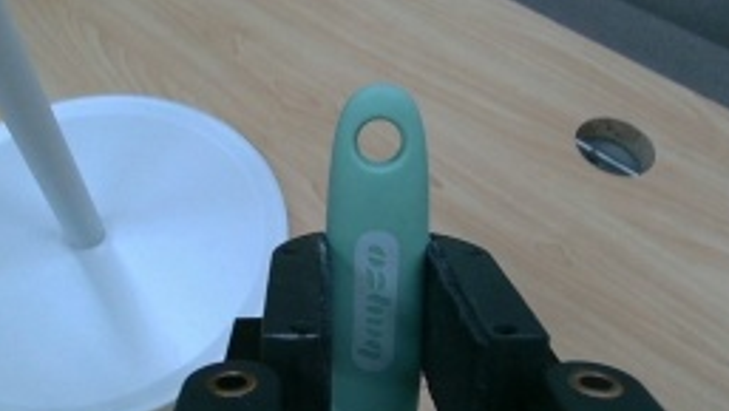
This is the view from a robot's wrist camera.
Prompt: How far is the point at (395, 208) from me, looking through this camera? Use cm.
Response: About 9.8 cm

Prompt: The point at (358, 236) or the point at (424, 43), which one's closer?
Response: The point at (358, 236)

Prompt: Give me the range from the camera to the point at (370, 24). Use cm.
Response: About 44.9 cm

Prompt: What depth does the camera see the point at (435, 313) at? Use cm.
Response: About 9.6 cm

